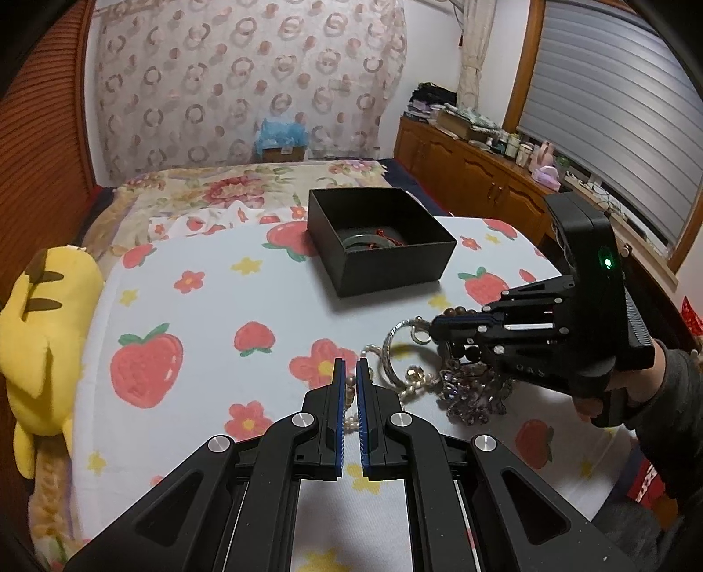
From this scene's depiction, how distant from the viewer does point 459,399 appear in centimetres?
19.9

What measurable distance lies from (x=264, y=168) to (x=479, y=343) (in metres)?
1.270

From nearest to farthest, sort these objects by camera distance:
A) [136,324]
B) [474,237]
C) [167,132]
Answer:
1. [136,324]
2. [474,237]
3. [167,132]

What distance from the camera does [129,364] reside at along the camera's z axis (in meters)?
0.174

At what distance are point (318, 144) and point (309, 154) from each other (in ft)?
0.351

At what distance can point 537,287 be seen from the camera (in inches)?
7.63

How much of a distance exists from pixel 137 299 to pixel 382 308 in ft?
0.857

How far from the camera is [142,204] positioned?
30.47 inches

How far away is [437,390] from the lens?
20.9 centimetres

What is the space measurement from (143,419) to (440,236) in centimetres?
33.8

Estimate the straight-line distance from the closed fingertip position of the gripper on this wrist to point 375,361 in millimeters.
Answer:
95

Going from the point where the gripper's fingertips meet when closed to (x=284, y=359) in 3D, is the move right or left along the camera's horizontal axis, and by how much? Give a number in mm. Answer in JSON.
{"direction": "left", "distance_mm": 54}

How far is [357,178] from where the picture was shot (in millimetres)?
1206

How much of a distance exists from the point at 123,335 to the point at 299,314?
0.598ft

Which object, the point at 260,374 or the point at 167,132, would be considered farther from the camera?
the point at 167,132

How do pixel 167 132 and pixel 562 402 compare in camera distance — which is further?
pixel 167 132

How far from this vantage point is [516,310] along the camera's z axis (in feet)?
0.618

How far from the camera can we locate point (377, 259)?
24.3 cm

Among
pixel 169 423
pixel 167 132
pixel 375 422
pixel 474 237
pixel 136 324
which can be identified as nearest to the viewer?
pixel 375 422

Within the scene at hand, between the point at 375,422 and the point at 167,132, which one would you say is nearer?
the point at 375,422

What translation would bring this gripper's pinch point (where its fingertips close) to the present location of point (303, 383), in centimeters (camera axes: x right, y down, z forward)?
(-3.6, 3.0, 6.8)

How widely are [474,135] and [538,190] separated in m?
0.618

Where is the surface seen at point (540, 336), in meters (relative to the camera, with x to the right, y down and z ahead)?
(0.124, 0.024, 0.145)

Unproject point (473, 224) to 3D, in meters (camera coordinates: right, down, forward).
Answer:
(0.219, -0.134, 0.435)

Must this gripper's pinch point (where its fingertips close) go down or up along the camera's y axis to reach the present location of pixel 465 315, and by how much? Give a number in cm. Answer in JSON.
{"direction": "up", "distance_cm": 2.2}

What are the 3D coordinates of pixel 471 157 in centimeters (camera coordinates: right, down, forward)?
(75.0, -88.5, 140.0)

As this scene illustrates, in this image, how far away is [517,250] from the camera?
40.3 centimetres
